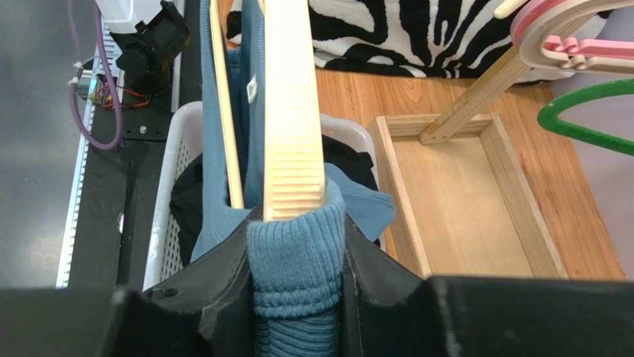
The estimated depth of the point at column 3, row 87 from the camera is 55.1 centimetres.
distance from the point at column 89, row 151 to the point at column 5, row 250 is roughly 15.6 centimetres
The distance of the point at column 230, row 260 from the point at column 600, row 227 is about 84.2 centimetres.
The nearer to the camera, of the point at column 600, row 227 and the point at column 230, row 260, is the point at column 230, row 260.
